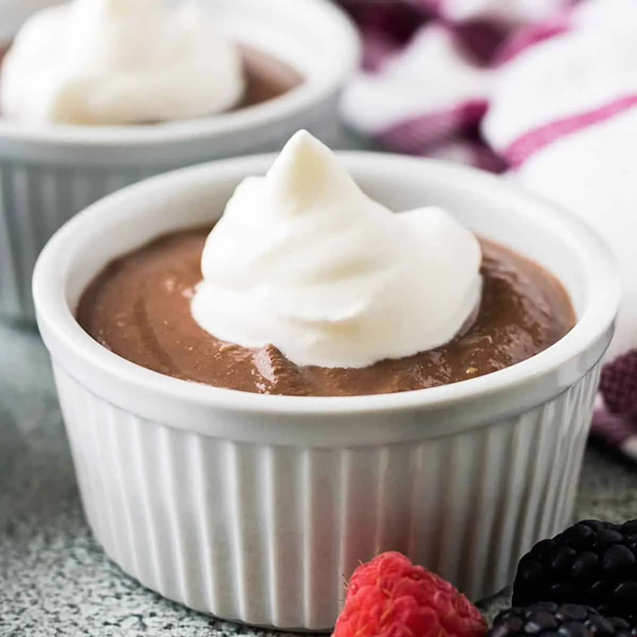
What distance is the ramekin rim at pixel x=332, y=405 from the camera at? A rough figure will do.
approximately 26 centimetres
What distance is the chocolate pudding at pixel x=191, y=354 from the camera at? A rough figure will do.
approximately 28 centimetres
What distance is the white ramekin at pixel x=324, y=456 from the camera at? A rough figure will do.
approximately 26 centimetres
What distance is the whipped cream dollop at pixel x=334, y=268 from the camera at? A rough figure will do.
approximately 28 centimetres
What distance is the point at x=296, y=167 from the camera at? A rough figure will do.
approximately 29 centimetres
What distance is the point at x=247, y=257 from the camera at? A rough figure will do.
approximately 29 centimetres
